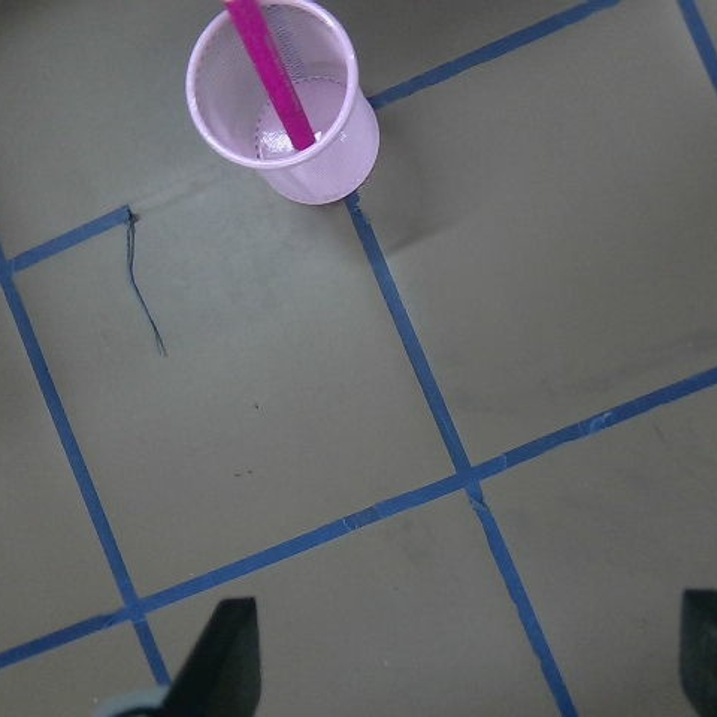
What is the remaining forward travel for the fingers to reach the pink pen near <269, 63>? 8.4 inches ahead.
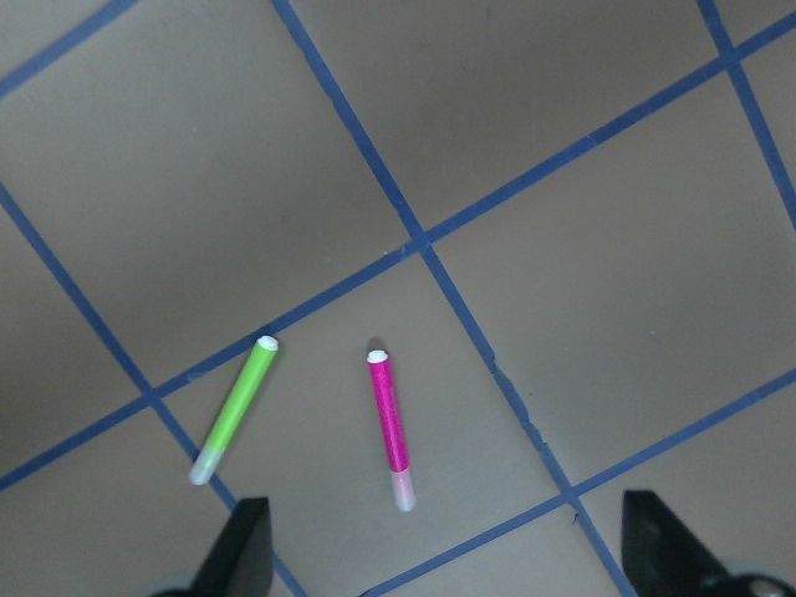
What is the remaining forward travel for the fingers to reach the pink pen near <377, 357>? 10.4 inches ahead.
